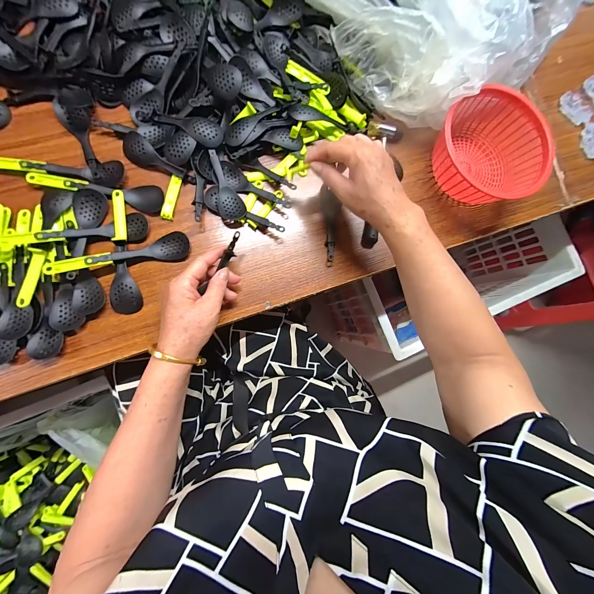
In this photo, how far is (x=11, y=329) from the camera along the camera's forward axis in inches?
13.36

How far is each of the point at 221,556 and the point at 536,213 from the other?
2.178 ft

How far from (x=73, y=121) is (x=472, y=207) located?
2.155 ft

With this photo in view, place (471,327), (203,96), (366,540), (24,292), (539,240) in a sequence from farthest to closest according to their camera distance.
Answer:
(539,240) > (203,96) > (24,292) > (471,327) > (366,540)

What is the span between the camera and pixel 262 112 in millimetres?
400

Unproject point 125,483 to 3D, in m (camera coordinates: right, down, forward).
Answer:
(-0.172, 0.187, 0.264)

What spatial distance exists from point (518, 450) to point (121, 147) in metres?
0.589

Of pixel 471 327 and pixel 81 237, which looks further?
pixel 81 237

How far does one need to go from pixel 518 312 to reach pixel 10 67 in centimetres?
158.2

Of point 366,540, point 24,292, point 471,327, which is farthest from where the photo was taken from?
point 24,292

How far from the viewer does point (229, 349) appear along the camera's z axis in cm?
47.8

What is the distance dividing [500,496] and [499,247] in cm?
96.3

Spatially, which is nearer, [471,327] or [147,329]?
[471,327]

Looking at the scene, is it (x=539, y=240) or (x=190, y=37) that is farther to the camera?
(x=539, y=240)

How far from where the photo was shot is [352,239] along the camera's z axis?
43.6cm

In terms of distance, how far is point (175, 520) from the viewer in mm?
198

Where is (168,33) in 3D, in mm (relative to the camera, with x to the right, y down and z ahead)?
(-183, -376, 375)

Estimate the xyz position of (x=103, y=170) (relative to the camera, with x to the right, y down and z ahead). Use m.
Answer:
(-0.283, -0.185, 0.385)

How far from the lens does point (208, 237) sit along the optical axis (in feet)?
1.311

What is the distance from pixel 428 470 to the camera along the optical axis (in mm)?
205

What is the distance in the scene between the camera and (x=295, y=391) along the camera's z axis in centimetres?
42.2

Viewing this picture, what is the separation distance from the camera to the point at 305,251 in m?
0.421

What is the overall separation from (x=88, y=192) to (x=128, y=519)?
0.405 m
